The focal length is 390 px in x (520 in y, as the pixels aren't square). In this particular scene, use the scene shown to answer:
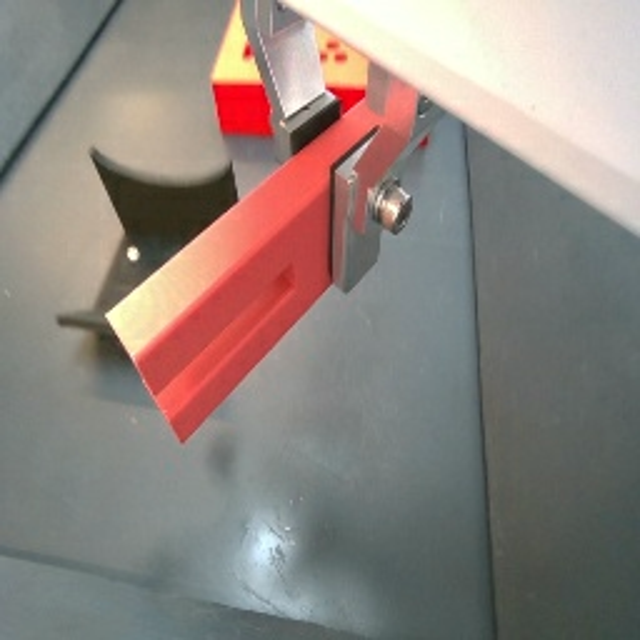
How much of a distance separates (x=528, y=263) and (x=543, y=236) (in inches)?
0.73

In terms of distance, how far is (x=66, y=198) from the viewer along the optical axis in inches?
15.93

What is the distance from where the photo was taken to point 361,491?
0.270 metres

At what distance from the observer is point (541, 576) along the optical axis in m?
0.217

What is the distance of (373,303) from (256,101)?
210mm

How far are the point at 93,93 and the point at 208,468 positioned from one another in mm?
406

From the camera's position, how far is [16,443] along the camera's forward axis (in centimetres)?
29.4

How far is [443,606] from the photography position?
239 millimetres

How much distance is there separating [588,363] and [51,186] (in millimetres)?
498

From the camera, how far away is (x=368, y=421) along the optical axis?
0.292m

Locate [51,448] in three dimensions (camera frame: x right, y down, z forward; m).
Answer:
(-0.197, 0.073, 0.291)

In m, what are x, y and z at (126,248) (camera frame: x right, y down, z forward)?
(-0.174, -0.050, 0.362)

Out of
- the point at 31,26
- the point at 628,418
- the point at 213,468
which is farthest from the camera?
the point at 31,26

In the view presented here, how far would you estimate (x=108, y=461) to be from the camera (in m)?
0.286

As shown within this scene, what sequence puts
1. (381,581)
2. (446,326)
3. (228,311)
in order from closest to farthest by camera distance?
(228,311), (381,581), (446,326)

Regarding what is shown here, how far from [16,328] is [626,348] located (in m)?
0.454

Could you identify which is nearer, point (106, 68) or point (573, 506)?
point (573, 506)

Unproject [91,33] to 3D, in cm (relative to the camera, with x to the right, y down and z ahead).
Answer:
(-30.4, -29.5, 53.0)

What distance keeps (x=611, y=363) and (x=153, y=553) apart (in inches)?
11.75

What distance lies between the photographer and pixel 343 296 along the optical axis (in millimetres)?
341

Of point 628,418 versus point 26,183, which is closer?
point 628,418

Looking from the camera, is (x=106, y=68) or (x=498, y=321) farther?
(x=106, y=68)

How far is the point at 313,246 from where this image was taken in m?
0.120
